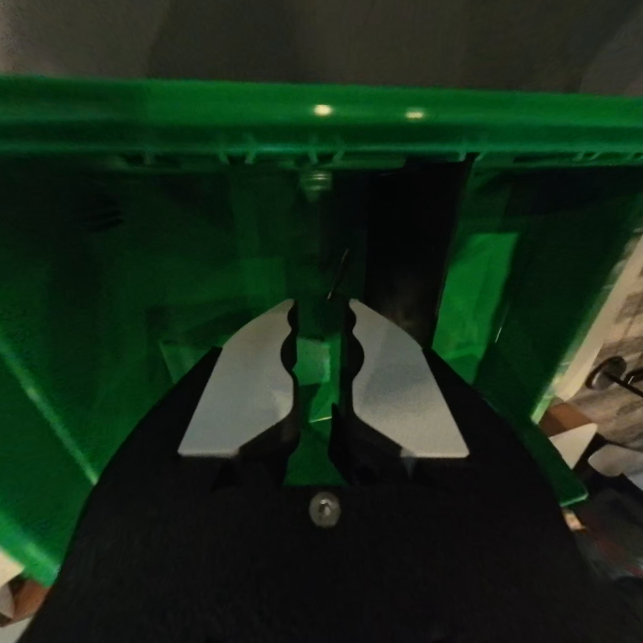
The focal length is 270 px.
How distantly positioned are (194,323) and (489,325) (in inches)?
9.05

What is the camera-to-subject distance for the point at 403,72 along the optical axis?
0.134 metres

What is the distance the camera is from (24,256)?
8.2 centimetres

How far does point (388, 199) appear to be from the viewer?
0.431 ft

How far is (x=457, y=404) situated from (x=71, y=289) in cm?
13.7

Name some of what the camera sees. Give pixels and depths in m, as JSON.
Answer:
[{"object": "green plastic bin", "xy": [104, 278], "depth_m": 0.121}]

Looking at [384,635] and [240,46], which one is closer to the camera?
[384,635]

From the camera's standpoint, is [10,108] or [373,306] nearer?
[10,108]

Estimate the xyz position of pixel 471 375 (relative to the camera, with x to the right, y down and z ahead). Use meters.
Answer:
(0.141, 0.051, 0.254)

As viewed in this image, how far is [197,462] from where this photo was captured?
6.1cm

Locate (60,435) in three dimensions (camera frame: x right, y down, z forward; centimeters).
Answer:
(-8.8, 3.8, 9.1)

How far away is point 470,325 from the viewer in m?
0.224

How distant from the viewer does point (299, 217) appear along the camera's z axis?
0.496 ft

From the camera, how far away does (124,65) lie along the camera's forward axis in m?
0.110

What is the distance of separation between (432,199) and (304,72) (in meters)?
0.089

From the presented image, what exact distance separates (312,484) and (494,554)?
0.534 feet

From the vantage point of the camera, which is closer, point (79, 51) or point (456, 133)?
point (456, 133)

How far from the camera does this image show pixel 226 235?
0.146 metres
